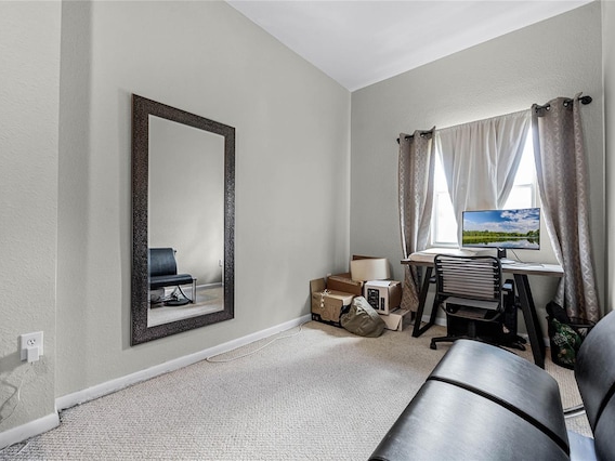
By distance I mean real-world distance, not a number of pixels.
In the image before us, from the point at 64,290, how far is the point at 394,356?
90.4 inches

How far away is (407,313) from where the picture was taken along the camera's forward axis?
122 inches

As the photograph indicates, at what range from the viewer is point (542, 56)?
2.61 metres

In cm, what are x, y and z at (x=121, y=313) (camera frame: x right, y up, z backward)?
(-117, -52, -182)

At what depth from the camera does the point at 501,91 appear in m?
2.82

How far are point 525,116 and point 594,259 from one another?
1352 millimetres

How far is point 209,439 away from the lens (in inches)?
55.1

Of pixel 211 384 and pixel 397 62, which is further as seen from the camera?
pixel 397 62

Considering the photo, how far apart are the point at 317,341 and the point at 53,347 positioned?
1884 millimetres

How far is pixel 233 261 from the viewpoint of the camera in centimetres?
248

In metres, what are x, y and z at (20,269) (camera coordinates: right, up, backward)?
(-1.39, -0.19, -1.39)

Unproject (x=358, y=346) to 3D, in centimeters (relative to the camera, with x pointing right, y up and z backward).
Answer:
(45, -102, -255)

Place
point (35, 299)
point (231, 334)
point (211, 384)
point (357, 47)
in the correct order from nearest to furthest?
point (35, 299)
point (211, 384)
point (231, 334)
point (357, 47)

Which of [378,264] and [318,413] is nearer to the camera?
[318,413]

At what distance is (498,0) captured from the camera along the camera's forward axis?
7.91ft

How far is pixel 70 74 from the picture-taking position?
63.7 inches

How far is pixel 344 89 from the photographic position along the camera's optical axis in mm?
3820

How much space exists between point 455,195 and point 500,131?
0.70 m

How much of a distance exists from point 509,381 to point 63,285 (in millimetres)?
2135

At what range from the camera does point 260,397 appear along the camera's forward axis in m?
1.75

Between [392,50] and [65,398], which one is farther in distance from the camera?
[392,50]

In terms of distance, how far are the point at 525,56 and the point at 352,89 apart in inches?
73.2

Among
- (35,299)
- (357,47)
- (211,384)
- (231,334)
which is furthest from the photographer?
(357,47)
